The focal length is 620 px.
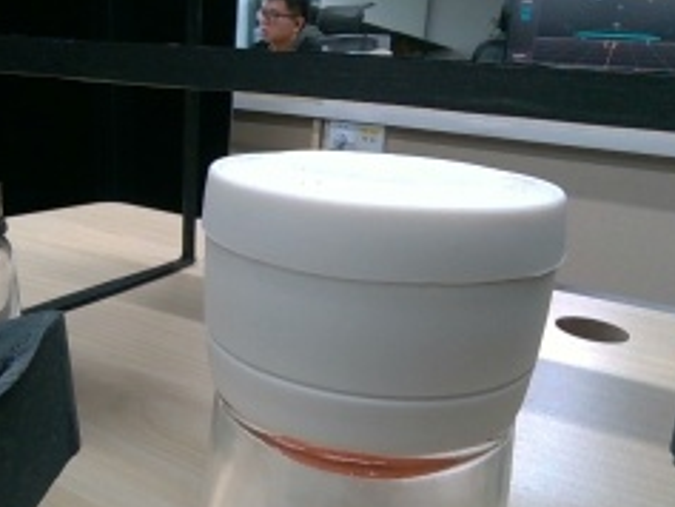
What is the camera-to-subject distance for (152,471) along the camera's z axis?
0.793 feet

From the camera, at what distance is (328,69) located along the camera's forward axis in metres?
0.24

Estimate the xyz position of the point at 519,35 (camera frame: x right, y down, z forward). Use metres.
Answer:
(0.568, -0.679, 1.993)

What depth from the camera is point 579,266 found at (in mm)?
1668

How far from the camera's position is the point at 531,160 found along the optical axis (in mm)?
1669

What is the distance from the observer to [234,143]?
77.33 inches

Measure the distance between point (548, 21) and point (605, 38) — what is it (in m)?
0.17

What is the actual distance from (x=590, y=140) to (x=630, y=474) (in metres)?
1.45

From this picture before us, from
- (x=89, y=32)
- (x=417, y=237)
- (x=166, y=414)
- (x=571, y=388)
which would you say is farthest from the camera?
(x=89, y=32)

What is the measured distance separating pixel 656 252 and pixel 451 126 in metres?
0.61

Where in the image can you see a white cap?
[368, 403]

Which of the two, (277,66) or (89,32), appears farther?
(89,32)

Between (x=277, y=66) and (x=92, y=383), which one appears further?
(x=92, y=383)

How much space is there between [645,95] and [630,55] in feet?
6.21

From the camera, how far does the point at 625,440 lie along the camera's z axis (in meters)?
0.30

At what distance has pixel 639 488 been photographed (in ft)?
0.85

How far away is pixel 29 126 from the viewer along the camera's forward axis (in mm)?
1479

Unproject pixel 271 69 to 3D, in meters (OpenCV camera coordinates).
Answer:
(-0.026, -0.073, 0.251)
